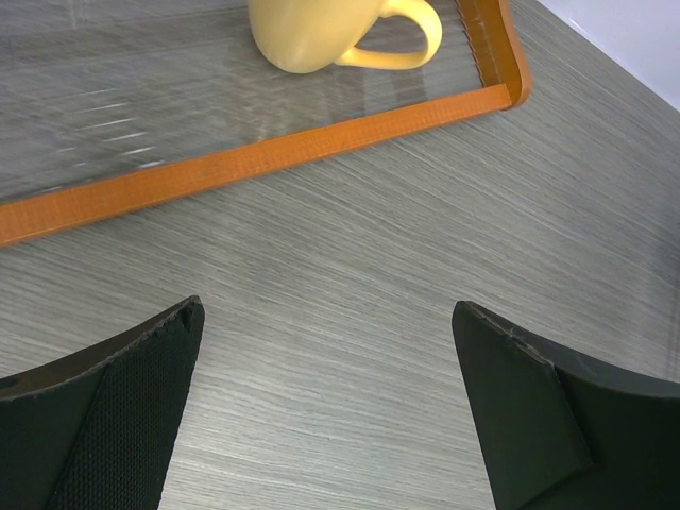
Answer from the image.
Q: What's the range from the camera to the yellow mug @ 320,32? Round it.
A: 0.22 meters
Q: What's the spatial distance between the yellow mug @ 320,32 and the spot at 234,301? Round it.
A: 0.17 meters
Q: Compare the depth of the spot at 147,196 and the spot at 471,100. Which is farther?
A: the spot at 471,100
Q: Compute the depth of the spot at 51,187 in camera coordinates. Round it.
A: 0.24 meters
